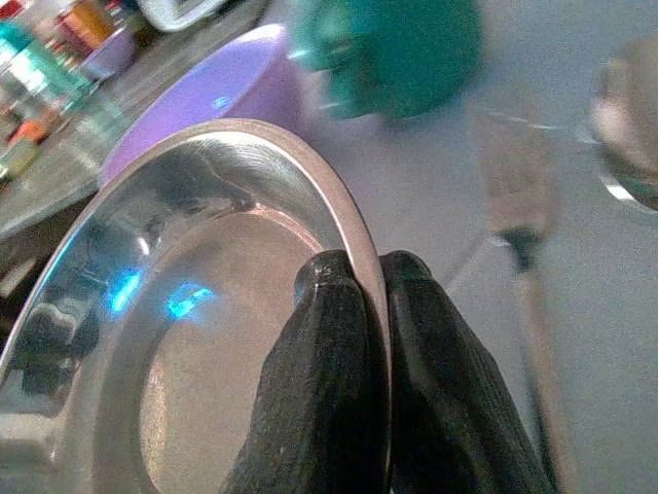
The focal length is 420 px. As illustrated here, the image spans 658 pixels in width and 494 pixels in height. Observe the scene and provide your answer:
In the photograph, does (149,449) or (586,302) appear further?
(149,449)

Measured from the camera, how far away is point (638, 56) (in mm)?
151

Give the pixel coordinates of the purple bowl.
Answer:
(221,98)

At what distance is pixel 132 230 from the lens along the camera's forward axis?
165 millimetres

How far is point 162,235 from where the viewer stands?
16.8 cm

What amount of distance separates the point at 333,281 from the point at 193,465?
97 millimetres

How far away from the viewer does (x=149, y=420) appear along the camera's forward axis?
0.154 meters

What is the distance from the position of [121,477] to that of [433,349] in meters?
0.144

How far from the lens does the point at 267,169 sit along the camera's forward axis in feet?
0.410

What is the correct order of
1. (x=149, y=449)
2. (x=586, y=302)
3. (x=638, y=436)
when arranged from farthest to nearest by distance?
(x=149, y=449)
(x=586, y=302)
(x=638, y=436)

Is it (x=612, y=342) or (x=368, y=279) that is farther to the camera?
(x=612, y=342)

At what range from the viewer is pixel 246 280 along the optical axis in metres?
0.147

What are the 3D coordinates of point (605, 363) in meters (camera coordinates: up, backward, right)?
(-0.031, -0.106, 0.071)

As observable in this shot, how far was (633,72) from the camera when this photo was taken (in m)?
0.147

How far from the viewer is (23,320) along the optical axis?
15.4 centimetres

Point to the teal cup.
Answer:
(395, 53)

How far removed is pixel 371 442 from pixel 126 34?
1038 mm

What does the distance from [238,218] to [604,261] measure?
11.9 centimetres

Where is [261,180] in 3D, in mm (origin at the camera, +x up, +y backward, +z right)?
(20, -133, -21)
